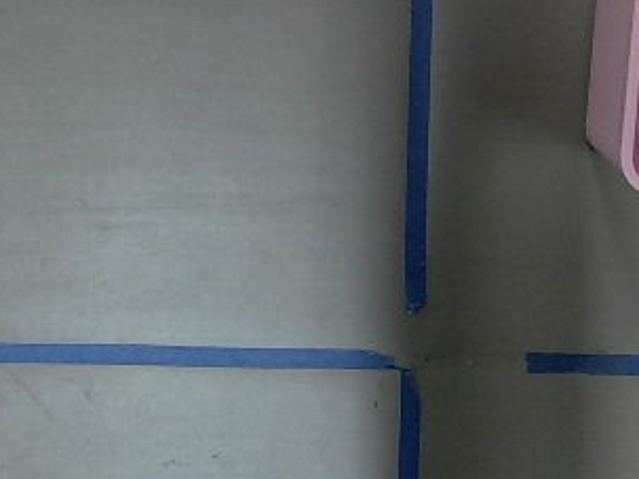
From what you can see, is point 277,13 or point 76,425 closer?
point 277,13

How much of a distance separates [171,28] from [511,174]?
6.88 inches

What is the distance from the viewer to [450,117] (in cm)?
46.0

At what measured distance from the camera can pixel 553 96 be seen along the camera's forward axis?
0.456 metres

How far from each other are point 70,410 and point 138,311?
0.200 feet

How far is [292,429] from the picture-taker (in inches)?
19.24

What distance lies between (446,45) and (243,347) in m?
0.175

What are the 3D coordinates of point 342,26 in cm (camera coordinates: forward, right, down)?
(45.5, 1.1, -10.0)

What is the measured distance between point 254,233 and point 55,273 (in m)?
0.099

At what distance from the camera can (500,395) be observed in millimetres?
481

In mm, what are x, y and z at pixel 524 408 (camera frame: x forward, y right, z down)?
(482, 101, 83)

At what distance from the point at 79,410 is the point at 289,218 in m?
0.142

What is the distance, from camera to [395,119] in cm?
46.1

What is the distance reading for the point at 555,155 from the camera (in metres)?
0.461

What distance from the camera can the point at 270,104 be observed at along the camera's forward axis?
1.517 ft

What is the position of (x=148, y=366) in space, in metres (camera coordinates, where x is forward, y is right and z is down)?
(0.486, -0.084, 0.062)

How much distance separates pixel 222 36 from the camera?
0.458 m

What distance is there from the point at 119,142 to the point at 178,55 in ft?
0.165

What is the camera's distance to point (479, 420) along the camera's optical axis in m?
0.484

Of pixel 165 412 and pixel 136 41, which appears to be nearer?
pixel 136 41
